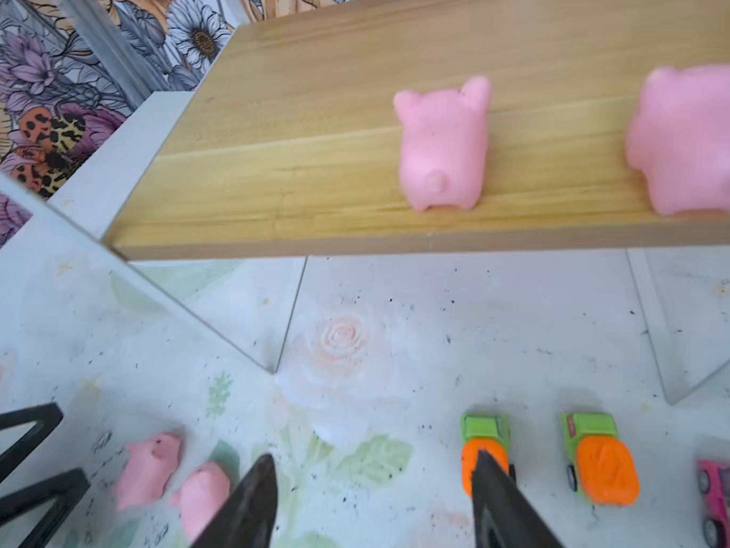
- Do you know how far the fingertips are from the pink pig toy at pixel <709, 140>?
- approx. 11.7 centimeters
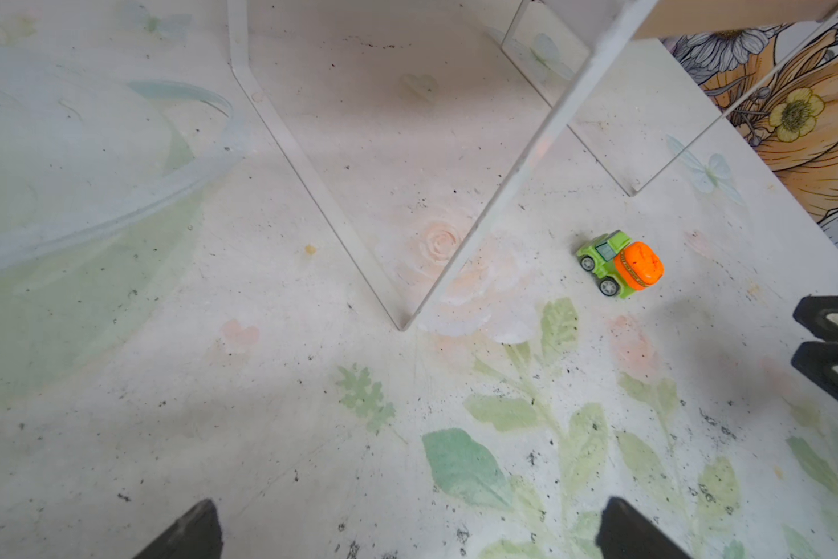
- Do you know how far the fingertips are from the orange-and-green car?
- approx. 24.2 centimeters
